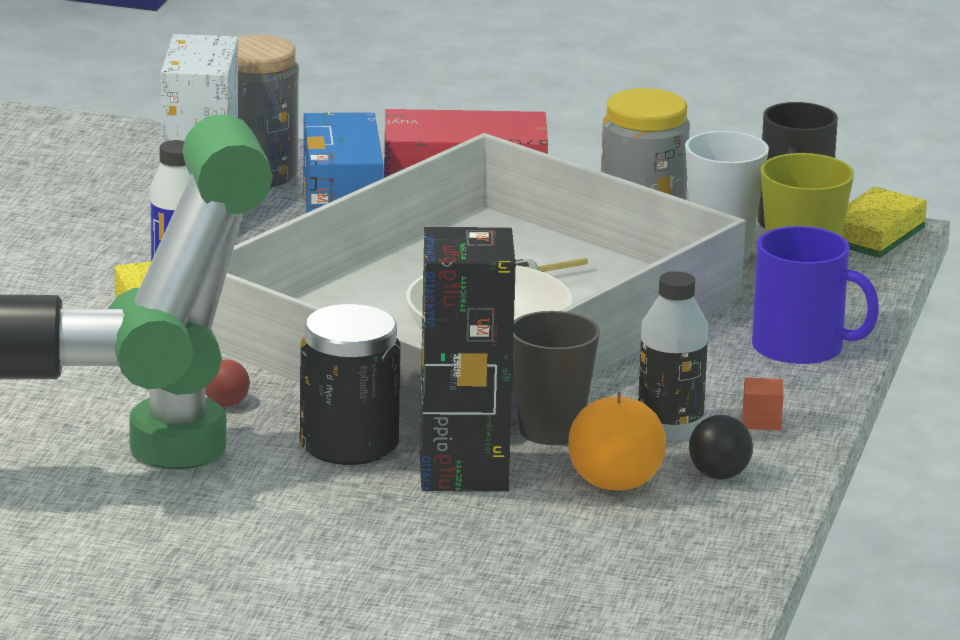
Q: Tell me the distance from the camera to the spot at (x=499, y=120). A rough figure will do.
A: The camera is 4.1 meters from the spot at (x=499, y=120).
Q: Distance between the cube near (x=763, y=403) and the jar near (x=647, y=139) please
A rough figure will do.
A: ~0.4 meters
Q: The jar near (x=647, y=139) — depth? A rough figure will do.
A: I'd say 4.0 meters.
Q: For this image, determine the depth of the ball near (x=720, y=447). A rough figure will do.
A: 3.5 meters from the camera.
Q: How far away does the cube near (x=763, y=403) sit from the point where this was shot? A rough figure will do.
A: Its depth is about 3.6 meters.
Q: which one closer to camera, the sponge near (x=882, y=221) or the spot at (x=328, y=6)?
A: The nearer one is the sponge near (x=882, y=221).
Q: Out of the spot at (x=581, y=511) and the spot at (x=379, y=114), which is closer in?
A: The closer one is the spot at (x=581, y=511).
